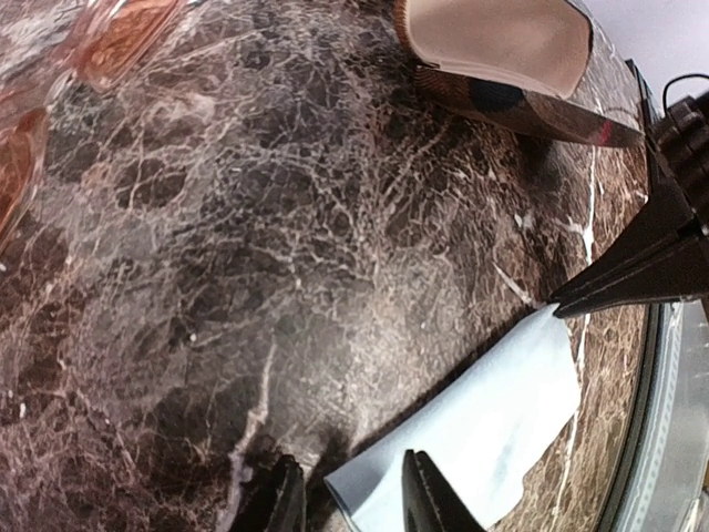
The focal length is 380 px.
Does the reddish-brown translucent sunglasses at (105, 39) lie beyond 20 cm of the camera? nope
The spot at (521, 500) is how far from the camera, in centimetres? about 13.9 cm
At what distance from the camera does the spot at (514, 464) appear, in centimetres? about 13.4 cm
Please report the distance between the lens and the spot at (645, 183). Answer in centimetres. about 29.5 cm
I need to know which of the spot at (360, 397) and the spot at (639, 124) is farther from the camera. the spot at (639, 124)
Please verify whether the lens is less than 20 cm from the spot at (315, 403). yep
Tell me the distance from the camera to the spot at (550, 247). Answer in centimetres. about 17.3 cm
